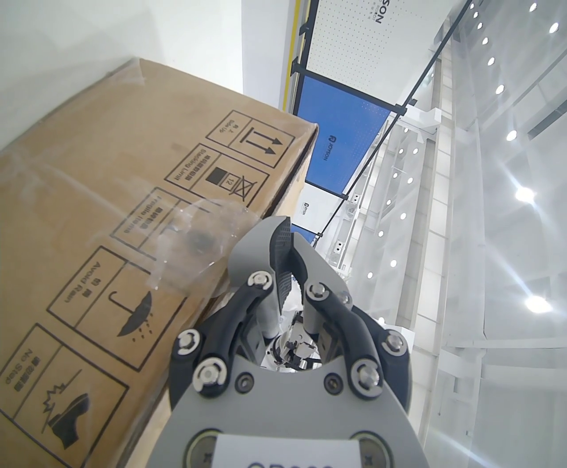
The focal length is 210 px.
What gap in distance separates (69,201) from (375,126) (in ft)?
8.124

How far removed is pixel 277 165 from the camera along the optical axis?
0.127m

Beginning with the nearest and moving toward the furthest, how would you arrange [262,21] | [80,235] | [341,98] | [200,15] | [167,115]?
[80,235], [167,115], [200,15], [262,21], [341,98]

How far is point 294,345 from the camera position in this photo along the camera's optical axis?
0.405m

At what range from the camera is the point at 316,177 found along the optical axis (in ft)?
10.006

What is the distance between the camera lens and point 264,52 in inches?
56.88

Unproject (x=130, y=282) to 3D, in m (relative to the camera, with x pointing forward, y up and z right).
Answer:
(0.088, -0.021, -0.068)

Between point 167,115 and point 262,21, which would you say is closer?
point 167,115

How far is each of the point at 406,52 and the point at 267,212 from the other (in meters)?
2.178

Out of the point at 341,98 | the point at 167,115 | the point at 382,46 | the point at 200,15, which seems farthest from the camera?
the point at 341,98

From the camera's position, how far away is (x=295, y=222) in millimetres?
4280

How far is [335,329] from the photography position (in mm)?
73

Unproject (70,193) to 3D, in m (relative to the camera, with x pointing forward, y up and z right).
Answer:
(0.100, 0.020, -0.110)

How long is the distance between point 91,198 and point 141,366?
8.4 centimetres

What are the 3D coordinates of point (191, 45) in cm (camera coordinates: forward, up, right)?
(20.4, 19.3, -10.0)

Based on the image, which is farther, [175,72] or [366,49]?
[366,49]

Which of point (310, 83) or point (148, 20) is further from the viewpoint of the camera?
point (310, 83)

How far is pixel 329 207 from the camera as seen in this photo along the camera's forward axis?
3.447m

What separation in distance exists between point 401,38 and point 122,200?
219.9 cm

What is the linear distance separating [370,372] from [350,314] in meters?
0.018

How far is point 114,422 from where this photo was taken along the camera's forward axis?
6.9cm

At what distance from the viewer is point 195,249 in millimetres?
99

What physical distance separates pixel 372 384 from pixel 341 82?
7.884 feet
